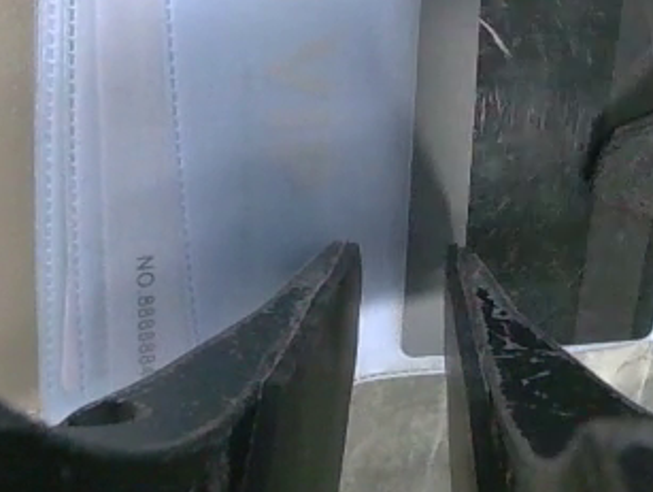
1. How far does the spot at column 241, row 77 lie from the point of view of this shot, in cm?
The spot at column 241, row 77 sits about 13.7 cm away.
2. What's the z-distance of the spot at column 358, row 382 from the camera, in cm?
I'd estimate 17.7 cm.
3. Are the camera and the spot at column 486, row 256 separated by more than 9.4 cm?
Yes
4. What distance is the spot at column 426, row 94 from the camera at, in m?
Looks like 0.143 m.
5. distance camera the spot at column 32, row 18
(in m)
Somewhere near 0.128 m.
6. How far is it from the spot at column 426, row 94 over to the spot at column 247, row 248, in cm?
Straight line: 4.1 cm.
